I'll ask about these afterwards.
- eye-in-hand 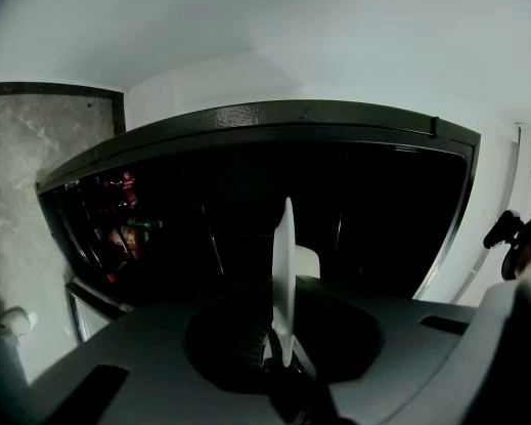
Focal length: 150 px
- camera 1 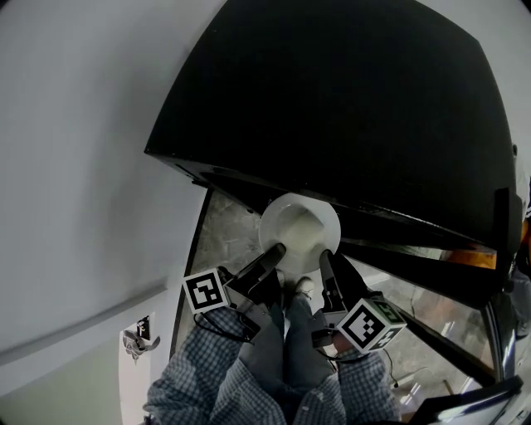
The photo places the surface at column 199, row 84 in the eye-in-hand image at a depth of 16.8 inches.
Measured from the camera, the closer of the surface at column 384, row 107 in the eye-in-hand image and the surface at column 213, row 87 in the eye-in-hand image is the surface at column 384, row 107 in the eye-in-hand image.
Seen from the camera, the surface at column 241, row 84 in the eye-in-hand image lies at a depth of 16.7 inches.
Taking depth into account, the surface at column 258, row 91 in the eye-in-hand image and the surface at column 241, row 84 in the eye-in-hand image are 2.5 inches apart.
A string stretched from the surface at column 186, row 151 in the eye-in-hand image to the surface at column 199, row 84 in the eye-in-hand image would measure 20.8 inches.
